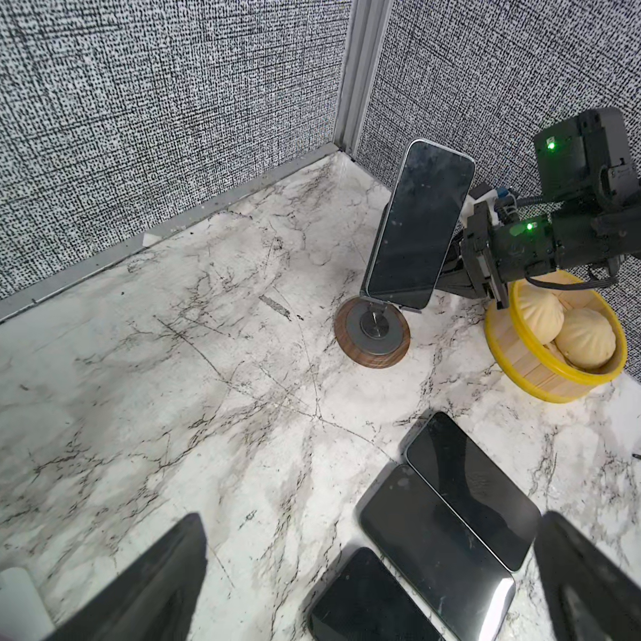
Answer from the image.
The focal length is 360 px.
Question: If you counted objects on each side of the photo's vertical midline, which side's count, left or right, would include the basket seen at x=523, y=364?
Answer: right

Question: Would swinging the camera left bring the phone seen at x=421, y=221 closer to the middle of the image?
Answer: no

Question: Is the phone seen at x=421, y=221 lost if only the right half of the frame is kept?
Answer: no

